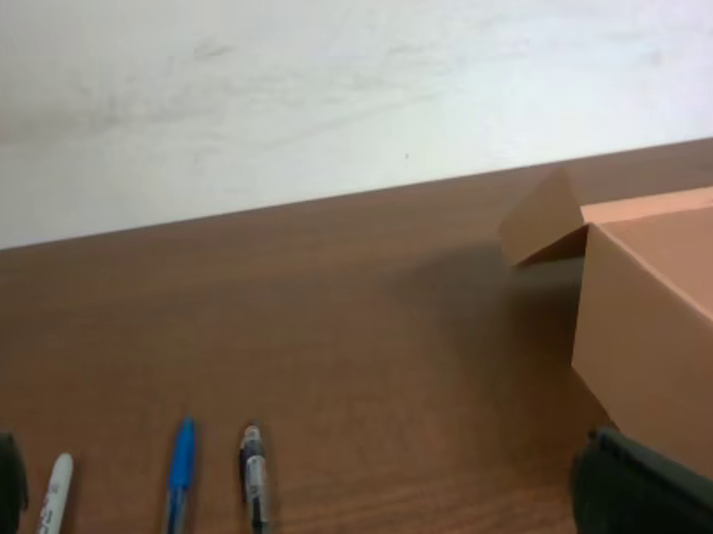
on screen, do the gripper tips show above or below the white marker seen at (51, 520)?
The gripper tips appear above the white marker seen at (51, 520) in the image.
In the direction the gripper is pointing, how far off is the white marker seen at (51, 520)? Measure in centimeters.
Around 12.9cm to go.
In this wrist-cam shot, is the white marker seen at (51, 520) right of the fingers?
no
